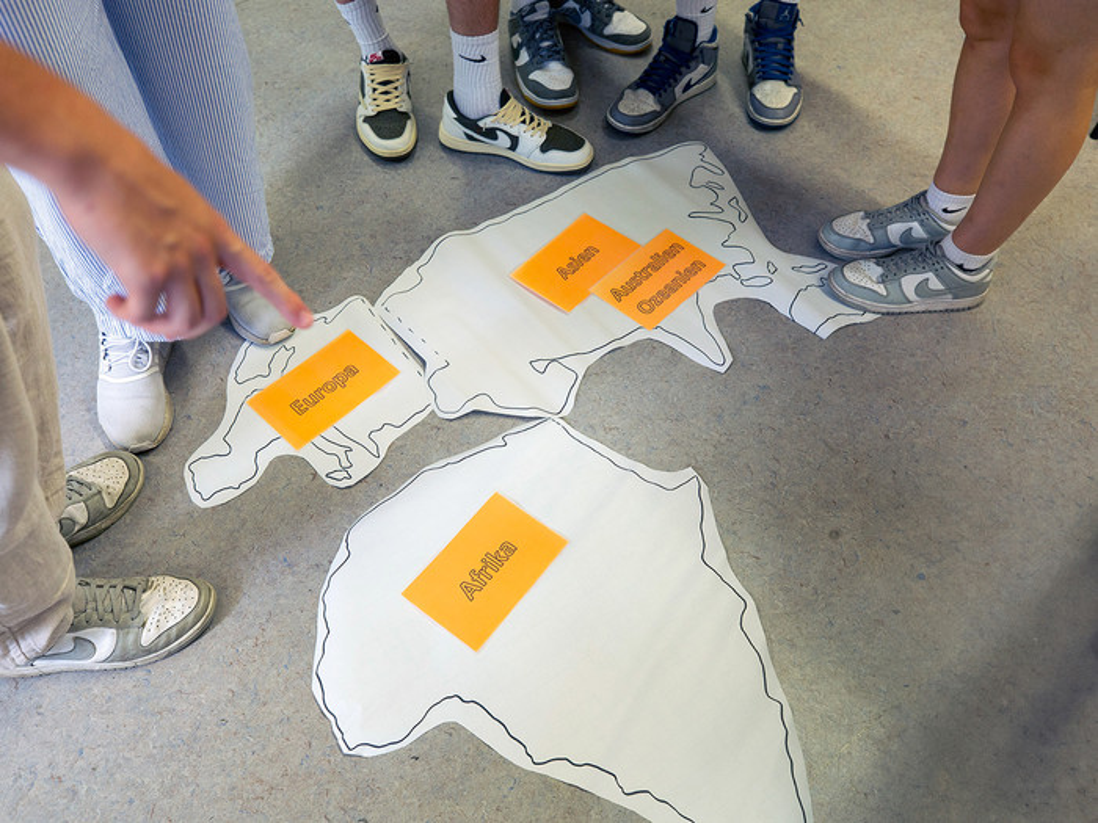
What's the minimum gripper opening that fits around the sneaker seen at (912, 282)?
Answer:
0.10 metres
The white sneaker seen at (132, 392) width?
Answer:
0.10 metres
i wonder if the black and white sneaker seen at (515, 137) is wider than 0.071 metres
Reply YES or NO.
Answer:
YES
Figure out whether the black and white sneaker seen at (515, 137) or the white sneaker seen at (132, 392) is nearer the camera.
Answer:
the white sneaker
